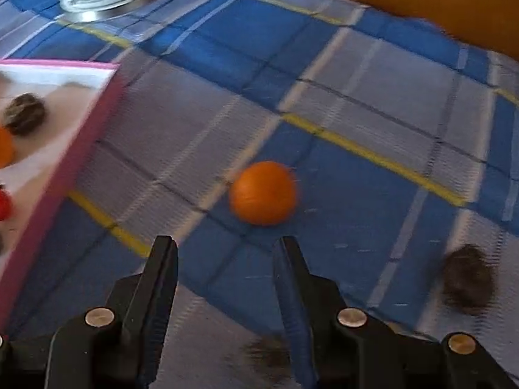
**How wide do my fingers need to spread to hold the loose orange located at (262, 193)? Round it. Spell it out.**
Four centimetres.

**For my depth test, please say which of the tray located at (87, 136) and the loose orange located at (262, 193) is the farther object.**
The tray.

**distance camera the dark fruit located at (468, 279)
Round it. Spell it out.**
Eighteen centimetres.

